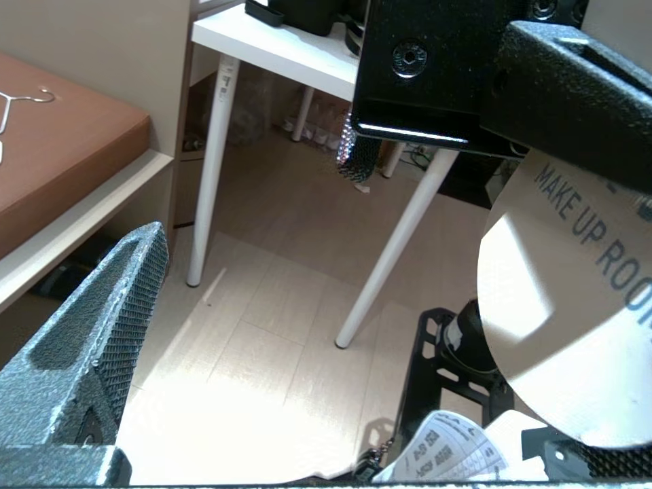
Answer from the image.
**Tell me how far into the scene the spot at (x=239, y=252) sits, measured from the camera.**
about 140.4 cm

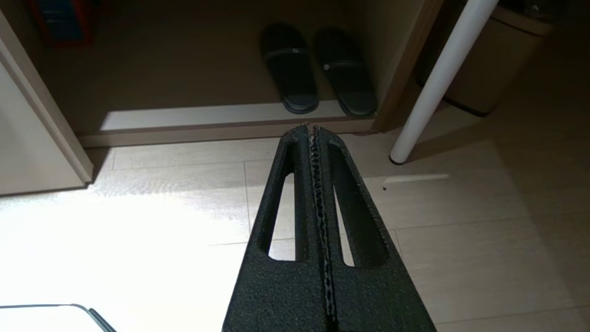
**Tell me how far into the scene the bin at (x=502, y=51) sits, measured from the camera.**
about 88.2 cm

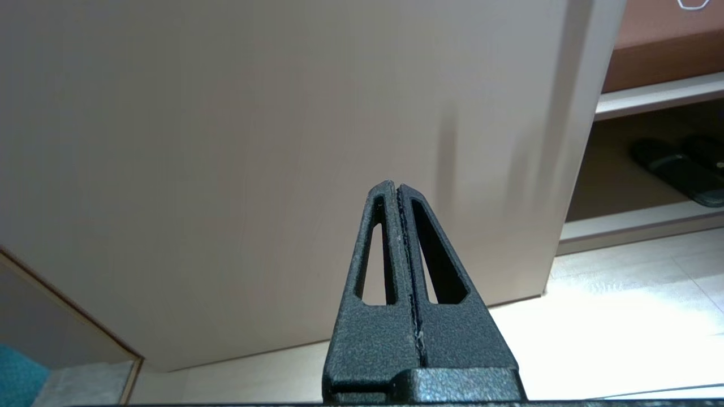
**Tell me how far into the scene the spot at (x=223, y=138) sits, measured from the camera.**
about 49.5 cm

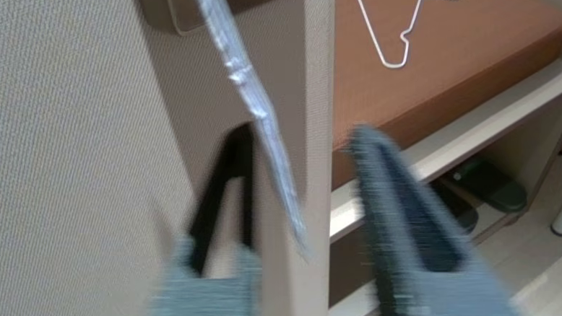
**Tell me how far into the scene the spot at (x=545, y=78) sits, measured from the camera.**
about 80.9 cm

